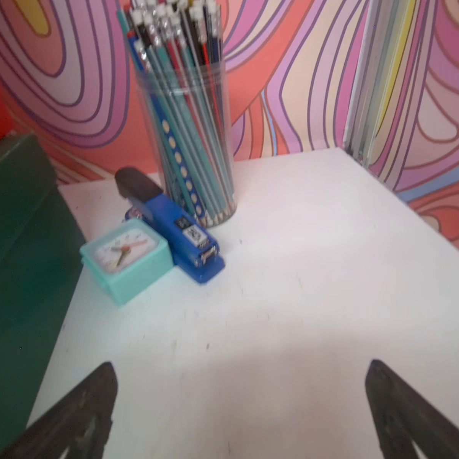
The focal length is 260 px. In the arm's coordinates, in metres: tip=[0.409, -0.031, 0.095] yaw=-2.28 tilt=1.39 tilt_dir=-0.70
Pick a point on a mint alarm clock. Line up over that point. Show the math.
Mint alarm clock: pixel (126, 259)
Going straight down, the gripper lands at: (250, 452)
Gap right in the image ≈ -0.107 m
Gap up in the image ≈ 0.118 m
Image right, in the arm's axes = (cos(yaw), sin(yaw)) = (cos(-2.28), sin(-2.28)) = (-0.651, -0.759)
Image up, in the arm's axes = (-sin(yaw), cos(yaw)) = (0.759, -0.651)
Move = gap right × image right + gap up × image up = -0.107 × (-0.651, -0.759) + 0.118 × (0.759, -0.651) = (0.159, 0.004) m
New position = tip + move = (0.409, -0.031) + (0.159, 0.004) = (0.568, -0.027) m
Distance to move = √(0.159² + 0.004²) = 0.159 m
Lined up before moving (within 0.02 m)? 0.159 ≥ 0.02, so no
